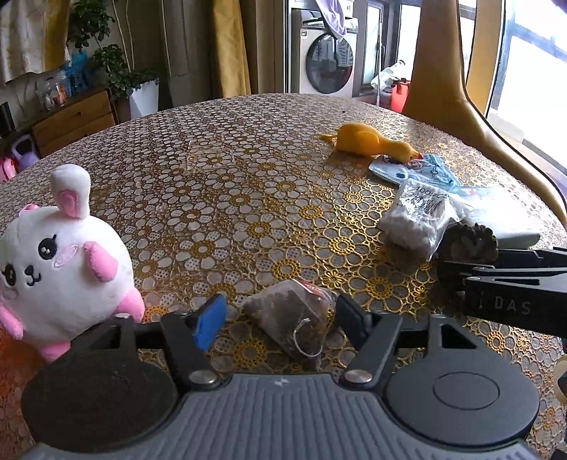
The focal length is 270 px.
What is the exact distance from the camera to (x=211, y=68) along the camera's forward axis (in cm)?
127.6

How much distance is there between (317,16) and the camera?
123.2cm

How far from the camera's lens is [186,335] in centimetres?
8.4

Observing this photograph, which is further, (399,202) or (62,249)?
(399,202)

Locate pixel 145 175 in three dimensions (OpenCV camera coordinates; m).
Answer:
(-0.165, -0.073, 0.288)

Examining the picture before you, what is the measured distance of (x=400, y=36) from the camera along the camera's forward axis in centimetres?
183.7

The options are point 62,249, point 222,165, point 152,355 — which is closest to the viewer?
point 62,249

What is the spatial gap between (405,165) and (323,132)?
133 mm

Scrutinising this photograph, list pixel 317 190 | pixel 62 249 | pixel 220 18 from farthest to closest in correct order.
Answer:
pixel 220 18 > pixel 317 190 > pixel 62 249

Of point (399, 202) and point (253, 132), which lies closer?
point (399, 202)

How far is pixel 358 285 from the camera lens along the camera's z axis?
176mm

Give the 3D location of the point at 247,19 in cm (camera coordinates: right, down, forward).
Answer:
(-18.8, -119.3, 109.5)

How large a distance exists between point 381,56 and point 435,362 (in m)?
2.647

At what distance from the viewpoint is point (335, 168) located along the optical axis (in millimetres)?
288

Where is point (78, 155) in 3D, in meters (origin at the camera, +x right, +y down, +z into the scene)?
(-0.371, -0.147, 0.363)

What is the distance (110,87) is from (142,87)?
19.4cm

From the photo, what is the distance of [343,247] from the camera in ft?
0.666

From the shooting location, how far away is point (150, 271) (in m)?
0.185

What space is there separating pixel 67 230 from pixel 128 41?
5.530ft

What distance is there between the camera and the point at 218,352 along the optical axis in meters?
0.142

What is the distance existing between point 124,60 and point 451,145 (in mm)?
1697

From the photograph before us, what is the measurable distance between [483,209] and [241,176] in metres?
0.253

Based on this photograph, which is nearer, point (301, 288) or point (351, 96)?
point (301, 288)
